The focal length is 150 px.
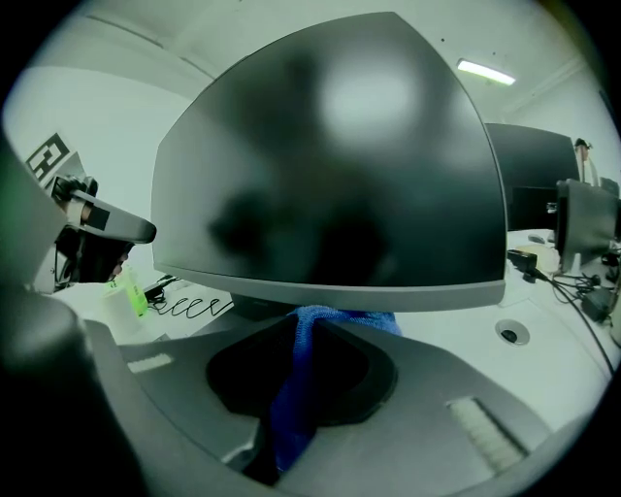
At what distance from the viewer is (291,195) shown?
0.339ft

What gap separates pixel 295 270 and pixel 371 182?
8.2 centimetres

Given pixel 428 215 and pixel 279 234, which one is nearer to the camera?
pixel 428 215

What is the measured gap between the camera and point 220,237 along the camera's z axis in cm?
14.0

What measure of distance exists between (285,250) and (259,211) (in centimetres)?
4.0

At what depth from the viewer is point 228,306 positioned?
0.31 meters

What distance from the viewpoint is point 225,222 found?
0.438 ft

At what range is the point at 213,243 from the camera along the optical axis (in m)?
0.15

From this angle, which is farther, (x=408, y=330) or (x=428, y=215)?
(x=408, y=330)

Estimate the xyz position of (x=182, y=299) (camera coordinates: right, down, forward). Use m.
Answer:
(-0.382, 0.169, 0.344)

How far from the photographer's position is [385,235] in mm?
82

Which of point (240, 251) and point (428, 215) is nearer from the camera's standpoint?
point (428, 215)

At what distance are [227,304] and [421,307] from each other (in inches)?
14.96

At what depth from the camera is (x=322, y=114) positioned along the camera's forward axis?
0.273ft

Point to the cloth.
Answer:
[292,389]

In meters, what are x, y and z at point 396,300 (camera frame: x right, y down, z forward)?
(0.060, 0.039, 0.089)

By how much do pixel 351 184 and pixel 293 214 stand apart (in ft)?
0.17

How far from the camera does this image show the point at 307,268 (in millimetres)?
108
